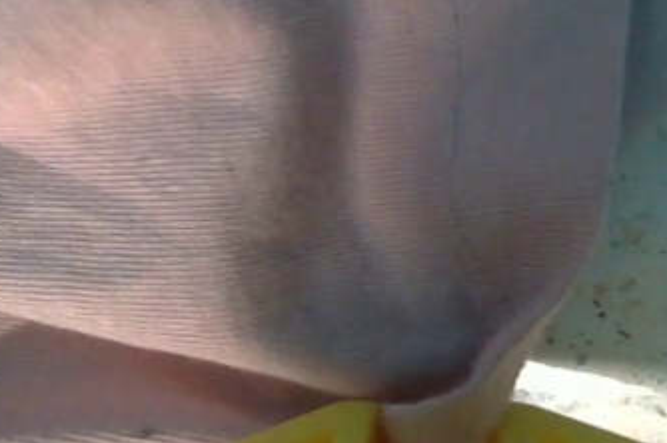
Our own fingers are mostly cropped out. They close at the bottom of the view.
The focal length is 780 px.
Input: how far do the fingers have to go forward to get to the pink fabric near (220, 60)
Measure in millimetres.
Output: I'd say 16 millimeters.
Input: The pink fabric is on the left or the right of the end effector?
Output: Confirmed: left.
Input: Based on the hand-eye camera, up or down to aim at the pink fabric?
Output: Should be up.
